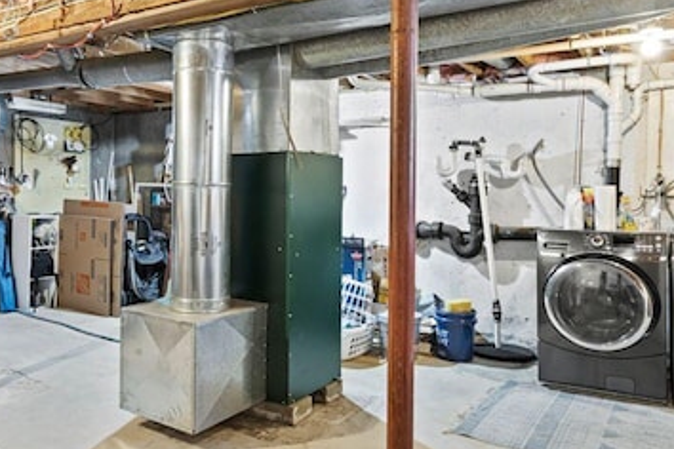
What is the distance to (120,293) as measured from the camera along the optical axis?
18.7 ft

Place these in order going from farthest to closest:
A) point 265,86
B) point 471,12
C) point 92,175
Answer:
point 92,175, point 265,86, point 471,12

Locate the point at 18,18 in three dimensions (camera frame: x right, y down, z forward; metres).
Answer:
(-1.80, -1.17, 3.22)

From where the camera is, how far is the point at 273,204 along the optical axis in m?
3.21

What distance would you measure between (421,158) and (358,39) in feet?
7.99

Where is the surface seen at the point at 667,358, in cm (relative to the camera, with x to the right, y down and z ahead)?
(192, 79, 372)

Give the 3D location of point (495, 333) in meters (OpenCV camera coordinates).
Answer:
(1.24, 0.87, 4.91)

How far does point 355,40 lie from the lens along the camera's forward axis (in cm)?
310

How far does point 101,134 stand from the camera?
288 inches

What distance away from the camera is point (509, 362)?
4570mm

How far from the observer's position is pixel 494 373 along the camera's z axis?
431 cm

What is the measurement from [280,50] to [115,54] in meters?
1.70

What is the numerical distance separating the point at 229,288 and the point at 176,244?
425 millimetres

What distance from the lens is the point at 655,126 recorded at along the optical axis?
4677mm

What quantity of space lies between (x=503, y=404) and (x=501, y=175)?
2116mm

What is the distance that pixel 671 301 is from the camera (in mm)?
3712

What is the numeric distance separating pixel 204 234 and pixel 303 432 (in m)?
1.14

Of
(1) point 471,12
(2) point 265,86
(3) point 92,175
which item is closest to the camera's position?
(1) point 471,12

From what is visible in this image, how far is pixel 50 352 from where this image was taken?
4.35 m

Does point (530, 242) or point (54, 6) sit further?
point (530, 242)

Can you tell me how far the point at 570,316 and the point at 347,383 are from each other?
1478 mm

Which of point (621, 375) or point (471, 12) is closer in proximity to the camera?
point (471, 12)
